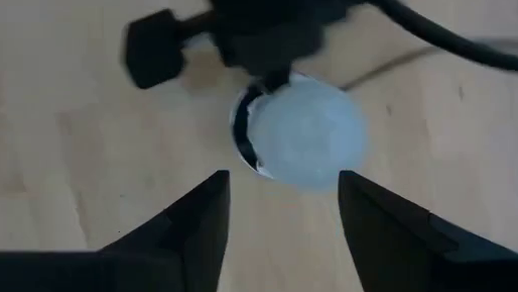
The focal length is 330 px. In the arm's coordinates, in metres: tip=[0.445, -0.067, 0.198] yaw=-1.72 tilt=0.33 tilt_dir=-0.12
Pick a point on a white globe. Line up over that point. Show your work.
White globe: pixel (307, 122)
Going straight down, the gripper lands at: (272, 156)
Gap right in the picture ≈ 0.018 m
Gap up in the picture ≈ 0.019 m
Picture right, in the arm's axes = (cos(yaw), sin(yaw)) = (cos(-1.72), sin(-1.72)) = (-0.149, -0.989)
Picture up, in the arm's axes = (-sin(yaw), cos(yaw)) = (0.989, -0.149)
Move = gap right × picture right + gap up × picture up = 0.018 × (-0.149, -0.989) + 0.019 × (0.989, -0.149) = (0.016, -0.021) m
Target = tip + move = (0.445, -0.067) + (0.016, -0.021) = (0.461, -0.088) m
Distance to move = √(0.016² + (-0.021)²) = 0.026 m
Lined up already (within 0.02 m)? 0.026 ≥ 0.02, so no
